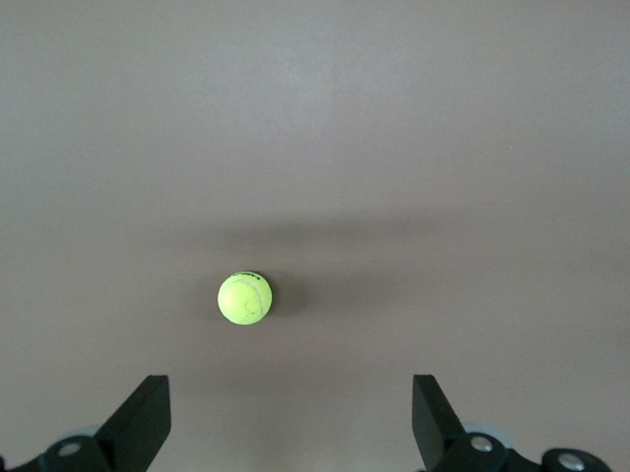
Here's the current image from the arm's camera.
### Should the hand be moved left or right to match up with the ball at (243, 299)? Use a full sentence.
The side of the gripper that the ball at (243, 299) is on is the left.

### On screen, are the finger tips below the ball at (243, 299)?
Yes.

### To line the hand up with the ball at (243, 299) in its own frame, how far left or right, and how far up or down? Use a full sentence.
The in-plane displacement from the gripper axis to the ball at (243, 299) amounts to 78 mm to the left and 50 mm down.

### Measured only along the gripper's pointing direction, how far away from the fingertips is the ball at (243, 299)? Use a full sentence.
Along the gripper's pointing direction, the ball at (243, 299) lies ahead of the fingertips by 313 mm.

